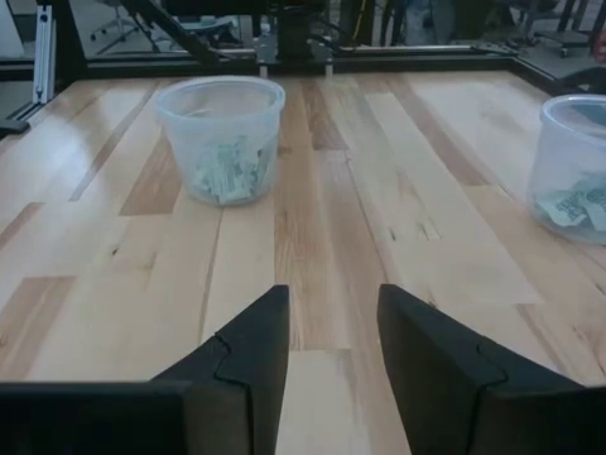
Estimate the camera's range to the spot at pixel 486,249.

0.31 m.

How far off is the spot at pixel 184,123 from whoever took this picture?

0.30 m.

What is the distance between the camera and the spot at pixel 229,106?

0.36 m.

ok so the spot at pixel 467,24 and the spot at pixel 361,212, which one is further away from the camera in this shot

The spot at pixel 467,24.

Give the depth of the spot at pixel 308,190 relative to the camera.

0.38 m.

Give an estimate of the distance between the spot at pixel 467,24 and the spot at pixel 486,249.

3.87 m.

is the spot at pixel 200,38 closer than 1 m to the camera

Yep.

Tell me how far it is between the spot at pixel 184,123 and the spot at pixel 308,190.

0.13 m.

